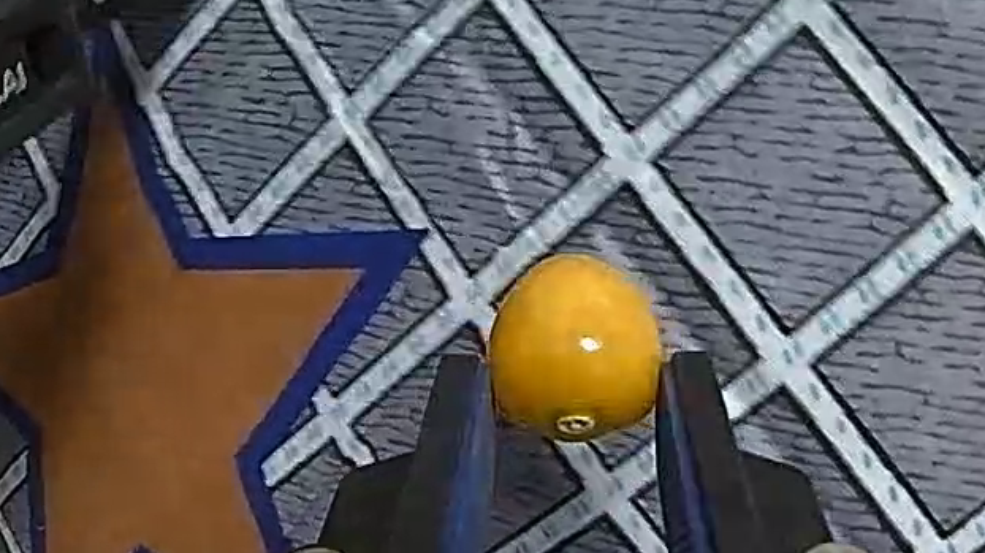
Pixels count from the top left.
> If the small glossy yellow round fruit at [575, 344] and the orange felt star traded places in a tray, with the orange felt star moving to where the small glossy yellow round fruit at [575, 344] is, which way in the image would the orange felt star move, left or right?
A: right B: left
A
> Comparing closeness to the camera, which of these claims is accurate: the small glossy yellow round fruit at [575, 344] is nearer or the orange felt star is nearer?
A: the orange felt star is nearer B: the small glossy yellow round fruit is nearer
B
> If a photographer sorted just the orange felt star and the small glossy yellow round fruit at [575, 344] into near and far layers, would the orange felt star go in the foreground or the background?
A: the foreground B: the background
B
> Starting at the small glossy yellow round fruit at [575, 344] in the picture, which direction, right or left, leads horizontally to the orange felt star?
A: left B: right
A
